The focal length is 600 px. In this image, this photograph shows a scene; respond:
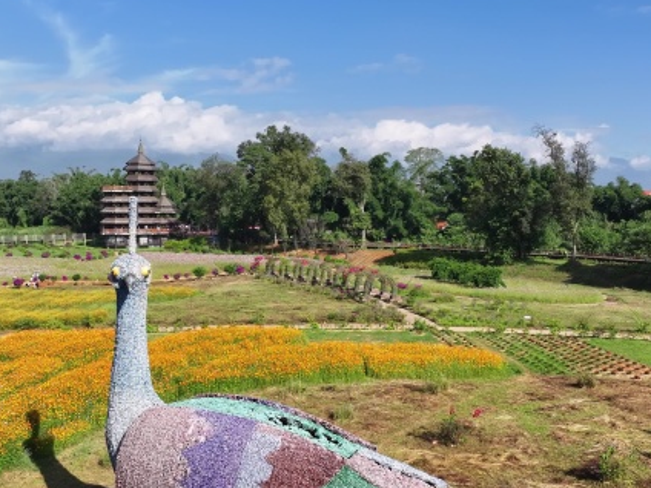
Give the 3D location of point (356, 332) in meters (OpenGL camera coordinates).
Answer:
(1.32, -3.63, -24.63)

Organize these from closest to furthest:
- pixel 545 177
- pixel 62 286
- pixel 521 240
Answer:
pixel 62 286 < pixel 521 240 < pixel 545 177

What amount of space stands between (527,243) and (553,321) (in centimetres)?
2284

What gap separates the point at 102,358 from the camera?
1826cm

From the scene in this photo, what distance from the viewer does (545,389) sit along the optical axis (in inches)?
661

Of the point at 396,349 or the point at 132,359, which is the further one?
the point at 396,349

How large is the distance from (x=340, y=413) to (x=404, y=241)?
50192 millimetres

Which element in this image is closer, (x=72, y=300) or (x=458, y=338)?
(x=458, y=338)

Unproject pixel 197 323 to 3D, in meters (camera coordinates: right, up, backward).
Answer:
(-5.45, -3.37, -25.99)

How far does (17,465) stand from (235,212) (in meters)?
56.1

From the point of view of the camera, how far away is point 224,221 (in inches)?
2761

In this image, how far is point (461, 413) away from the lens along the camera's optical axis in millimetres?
14980

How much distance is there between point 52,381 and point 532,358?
1479 cm

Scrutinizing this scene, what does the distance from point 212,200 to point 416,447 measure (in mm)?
63288

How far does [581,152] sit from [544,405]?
41.3 meters

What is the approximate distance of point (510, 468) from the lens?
11.8 metres

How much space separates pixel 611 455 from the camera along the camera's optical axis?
37.2 ft

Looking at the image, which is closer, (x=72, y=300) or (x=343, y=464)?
(x=343, y=464)

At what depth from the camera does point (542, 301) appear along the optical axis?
32171mm

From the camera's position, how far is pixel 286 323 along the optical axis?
2613 cm

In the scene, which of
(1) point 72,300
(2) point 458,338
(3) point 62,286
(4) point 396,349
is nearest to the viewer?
(4) point 396,349

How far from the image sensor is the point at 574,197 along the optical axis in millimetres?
47102

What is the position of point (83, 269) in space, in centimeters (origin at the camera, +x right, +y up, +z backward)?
(-1809, -187, -4602)
